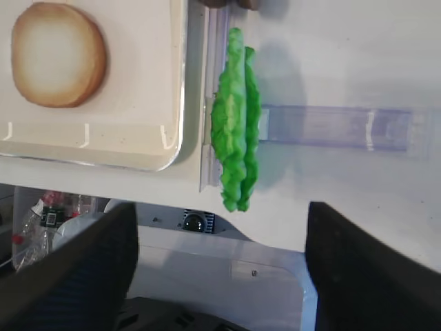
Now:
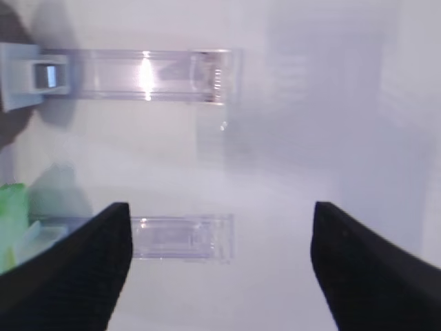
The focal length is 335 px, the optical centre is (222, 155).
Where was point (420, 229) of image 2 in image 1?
out of view
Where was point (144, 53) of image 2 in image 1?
out of view
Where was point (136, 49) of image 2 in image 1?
out of view
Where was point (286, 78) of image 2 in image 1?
out of view
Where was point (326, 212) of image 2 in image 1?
on the gripper
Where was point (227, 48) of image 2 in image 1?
out of view
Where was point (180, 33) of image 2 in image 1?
out of view
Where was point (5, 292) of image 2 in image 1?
on the gripper
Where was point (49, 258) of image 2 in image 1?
on the gripper
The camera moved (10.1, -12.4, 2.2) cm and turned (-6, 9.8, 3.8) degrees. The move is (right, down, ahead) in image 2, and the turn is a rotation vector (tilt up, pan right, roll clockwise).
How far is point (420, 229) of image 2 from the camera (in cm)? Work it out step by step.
Match in image 1: out of view, so can't triangulate
Estimated depth ≈ 25.8 cm
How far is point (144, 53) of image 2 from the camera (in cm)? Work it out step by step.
Match in image 1: out of view, so can't triangulate
Estimated depth ≈ 23.2 cm
